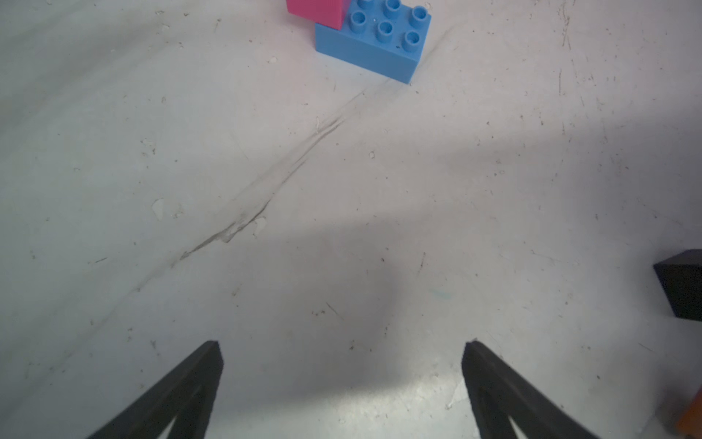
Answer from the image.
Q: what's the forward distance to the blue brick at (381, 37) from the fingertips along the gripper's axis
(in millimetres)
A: 103mm
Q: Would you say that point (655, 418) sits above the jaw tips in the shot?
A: no
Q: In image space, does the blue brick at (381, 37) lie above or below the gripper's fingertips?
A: above
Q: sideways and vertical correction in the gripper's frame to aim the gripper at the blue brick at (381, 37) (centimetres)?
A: right 2.0cm, then up 10.9cm
